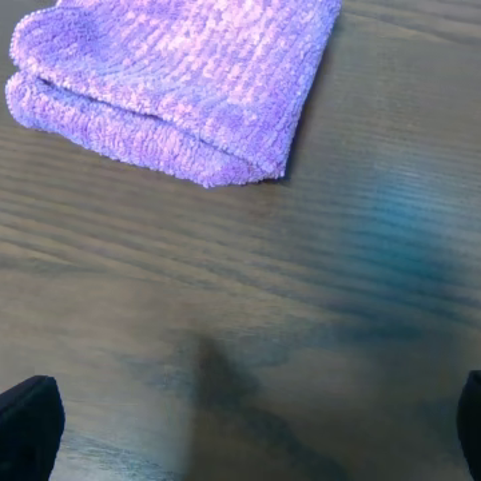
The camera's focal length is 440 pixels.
In the gripper's frame, the purple cloth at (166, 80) sits relative to its pointing line, up or down, at 4.9 cm up.
The forward distance from the fingertips along the gripper's axis to the purple cloth is 15.6 cm.
